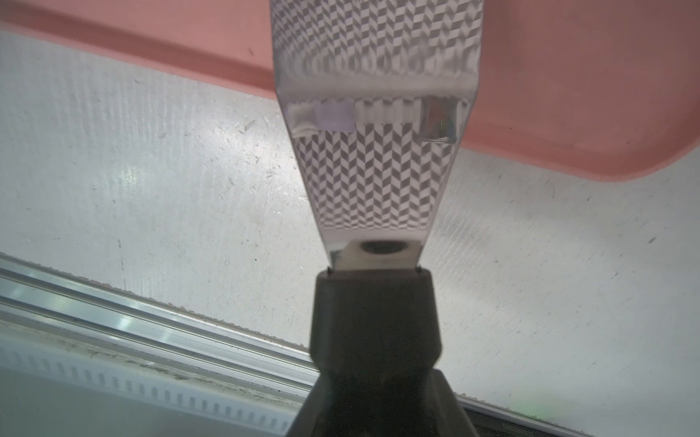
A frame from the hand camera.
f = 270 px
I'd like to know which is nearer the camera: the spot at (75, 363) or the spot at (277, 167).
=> spot at (277, 167)
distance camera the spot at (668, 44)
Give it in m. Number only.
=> 0.100
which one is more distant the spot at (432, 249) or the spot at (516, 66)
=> spot at (432, 249)
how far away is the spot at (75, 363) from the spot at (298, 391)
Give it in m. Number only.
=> 0.179
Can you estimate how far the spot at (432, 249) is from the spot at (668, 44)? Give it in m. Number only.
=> 0.121
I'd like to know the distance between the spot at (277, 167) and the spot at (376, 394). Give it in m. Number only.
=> 0.110
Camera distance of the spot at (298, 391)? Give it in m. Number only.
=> 0.234
